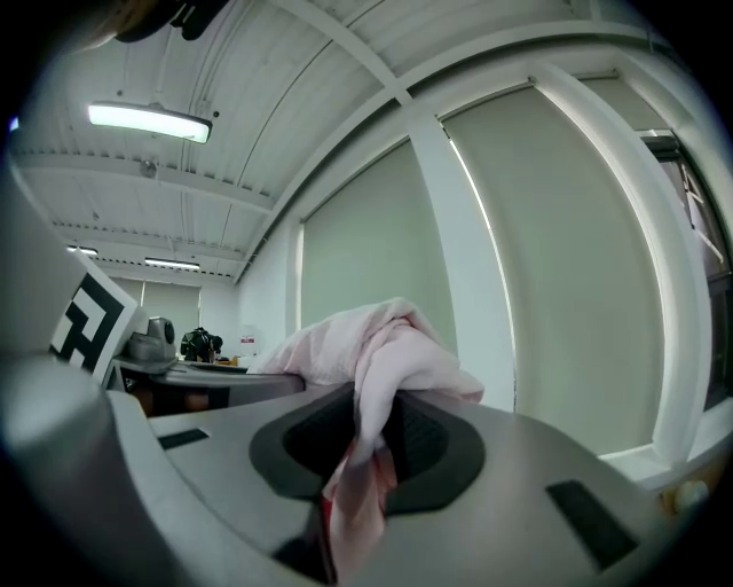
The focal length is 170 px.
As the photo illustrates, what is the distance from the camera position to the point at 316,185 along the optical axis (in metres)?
1.512

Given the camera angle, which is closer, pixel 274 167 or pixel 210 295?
pixel 274 167

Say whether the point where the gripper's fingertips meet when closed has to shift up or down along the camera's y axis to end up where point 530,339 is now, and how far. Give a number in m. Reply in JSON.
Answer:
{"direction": "down", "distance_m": 0.113}

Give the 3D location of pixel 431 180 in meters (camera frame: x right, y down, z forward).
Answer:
(0.320, -0.632, 0.784)

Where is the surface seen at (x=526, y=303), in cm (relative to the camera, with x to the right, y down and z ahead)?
(66.4, 1.2, 59.6)

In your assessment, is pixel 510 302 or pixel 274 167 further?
pixel 274 167

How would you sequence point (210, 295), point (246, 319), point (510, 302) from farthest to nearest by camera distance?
1. point (210, 295)
2. point (246, 319)
3. point (510, 302)

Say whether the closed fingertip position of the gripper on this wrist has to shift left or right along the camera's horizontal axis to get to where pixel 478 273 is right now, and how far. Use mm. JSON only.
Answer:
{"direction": "right", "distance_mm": 435}

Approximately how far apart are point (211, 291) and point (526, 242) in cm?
595.8

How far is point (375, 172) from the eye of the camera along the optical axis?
4.039ft

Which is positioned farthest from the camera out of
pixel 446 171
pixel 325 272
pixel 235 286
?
pixel 235 286

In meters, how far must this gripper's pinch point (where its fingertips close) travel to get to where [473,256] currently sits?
0.722

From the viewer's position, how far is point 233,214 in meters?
2.006

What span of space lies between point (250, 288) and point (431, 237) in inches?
136.74

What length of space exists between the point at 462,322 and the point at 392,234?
703 millimetres

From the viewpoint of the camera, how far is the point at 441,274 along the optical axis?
84.7cm

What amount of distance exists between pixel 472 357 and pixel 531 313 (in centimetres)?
32.9

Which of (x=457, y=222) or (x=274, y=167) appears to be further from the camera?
(x=274, y=167)

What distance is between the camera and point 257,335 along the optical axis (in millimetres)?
2261

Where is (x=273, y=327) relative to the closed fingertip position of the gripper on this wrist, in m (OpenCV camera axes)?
(-1.155, 0.269, 1.803)

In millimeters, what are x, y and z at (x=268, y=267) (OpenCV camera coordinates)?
(-1461, -469, 2266)

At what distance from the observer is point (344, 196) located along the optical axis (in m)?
1.472

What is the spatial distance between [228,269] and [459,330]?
523.9cm

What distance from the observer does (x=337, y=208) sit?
1519mm

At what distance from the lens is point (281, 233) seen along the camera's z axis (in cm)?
204.7

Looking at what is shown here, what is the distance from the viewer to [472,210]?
645mm

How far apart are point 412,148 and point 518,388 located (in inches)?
62.22
